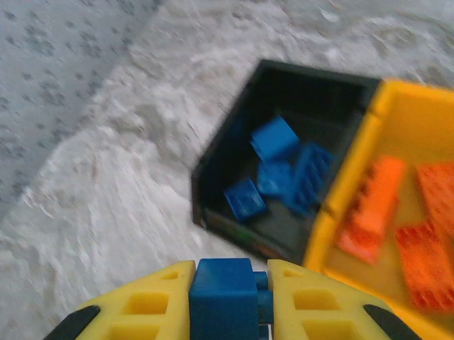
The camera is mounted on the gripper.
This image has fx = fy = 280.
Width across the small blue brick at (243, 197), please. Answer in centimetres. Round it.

3

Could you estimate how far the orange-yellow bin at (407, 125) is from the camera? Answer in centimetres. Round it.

24

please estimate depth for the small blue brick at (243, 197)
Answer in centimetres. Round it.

29

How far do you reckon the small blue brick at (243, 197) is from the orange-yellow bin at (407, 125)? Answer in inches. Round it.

6

